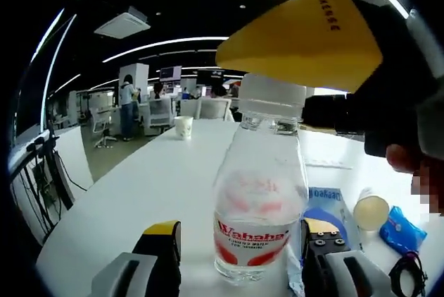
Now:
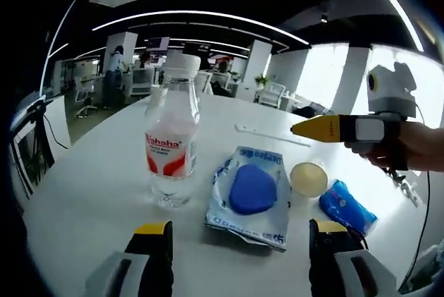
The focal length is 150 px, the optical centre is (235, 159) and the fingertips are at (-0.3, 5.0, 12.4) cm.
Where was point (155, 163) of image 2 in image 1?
[234, 256]
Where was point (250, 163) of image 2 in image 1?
[312, 205]
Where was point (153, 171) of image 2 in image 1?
[228, 261]
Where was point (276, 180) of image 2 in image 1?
[342, 221]
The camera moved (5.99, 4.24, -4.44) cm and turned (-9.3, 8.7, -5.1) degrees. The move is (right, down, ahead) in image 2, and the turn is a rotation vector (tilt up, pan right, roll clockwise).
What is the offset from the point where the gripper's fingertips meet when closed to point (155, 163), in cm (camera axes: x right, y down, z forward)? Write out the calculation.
Same point in image 1: (234, 256)
Lens distortion: too large to triangulate
Estimated depth ≈ 13.0 cm
Right of the camera ≈ -7.7 cm
Down from the camera ≈ 0.4 cm
Offset = (right, down, depth) − fingertips = (-7.7, 0.4, 13.0) − (-0.3, 5.0, 12.4) = (-7.4, -4.6, 0.6) cm
Would the fingertips close on that exact spot? no
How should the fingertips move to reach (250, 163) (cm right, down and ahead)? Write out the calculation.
Same point in image 1: (312, 205)
Lens distortion: too large to triangulate
Estimated depth ≈ 29.5 cm
Right of the camera = (x − centre x) × depth ÷ focal length = (250 − 235) × 29.5 ÷ 150 = 3.0 cm
Down from the camera = (y − centre y) × depth ÷ focal length = (163 − 159) × 29.5 ÷ 150 = 0.8 cm
Offset = (right, down, depth) − fingertips = (3.0, 0.8, 29.5) − (-0.3, 5.0, 12.4) = (3.3, -4.2, 17.1) cm
Would the fingertips close on that exact spot? no
